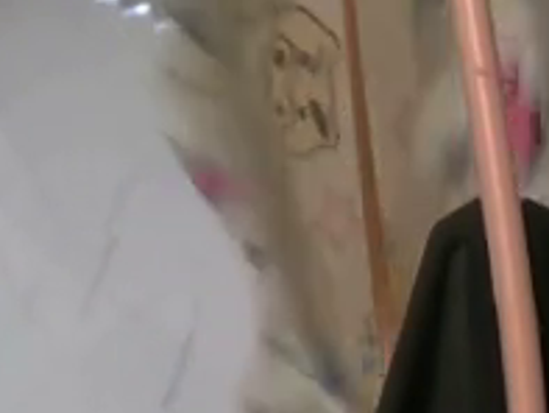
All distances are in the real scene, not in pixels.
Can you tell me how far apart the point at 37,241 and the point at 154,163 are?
0.981 feet

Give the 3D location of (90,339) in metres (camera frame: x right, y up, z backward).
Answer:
(-0.334, -0.249, -1.745)

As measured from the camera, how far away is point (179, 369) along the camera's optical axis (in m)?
1.61

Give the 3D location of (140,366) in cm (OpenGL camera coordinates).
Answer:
(-23.1, -28.7, -165.0)

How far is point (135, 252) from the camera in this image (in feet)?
6.19

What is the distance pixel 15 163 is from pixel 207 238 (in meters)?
0.65

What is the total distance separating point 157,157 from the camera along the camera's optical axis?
6.882 ft

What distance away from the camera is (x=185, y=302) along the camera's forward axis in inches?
68.51

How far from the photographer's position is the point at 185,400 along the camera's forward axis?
156.1cm

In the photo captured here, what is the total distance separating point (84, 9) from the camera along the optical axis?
275.8 centimetres

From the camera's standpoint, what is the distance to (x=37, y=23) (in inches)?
109.45

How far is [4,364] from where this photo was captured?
176.0 centimetres

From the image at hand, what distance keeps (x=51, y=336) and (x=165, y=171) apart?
0.46 meters

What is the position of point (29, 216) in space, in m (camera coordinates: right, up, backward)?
(-0.523, -0.025, -2.079)

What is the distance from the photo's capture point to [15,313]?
185.4 cm
